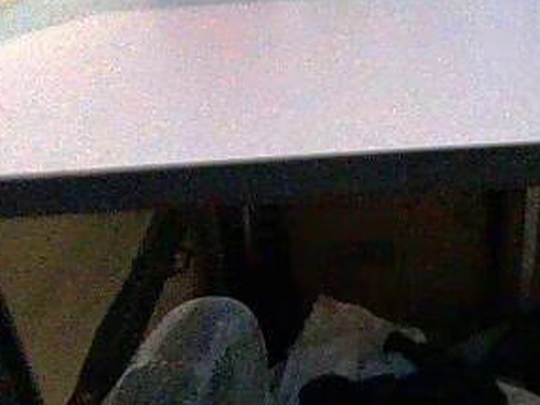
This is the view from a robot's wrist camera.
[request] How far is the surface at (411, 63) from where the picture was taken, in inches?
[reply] 14.7 inches
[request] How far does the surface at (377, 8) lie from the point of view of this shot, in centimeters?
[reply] 47.5 centimeters
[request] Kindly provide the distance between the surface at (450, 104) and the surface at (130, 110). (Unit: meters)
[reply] 0.143 meters
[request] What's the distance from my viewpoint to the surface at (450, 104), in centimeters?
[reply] 31.6 centimeters
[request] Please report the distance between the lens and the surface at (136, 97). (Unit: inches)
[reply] 14.8 inches
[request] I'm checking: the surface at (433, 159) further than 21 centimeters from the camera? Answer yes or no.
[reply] Yes
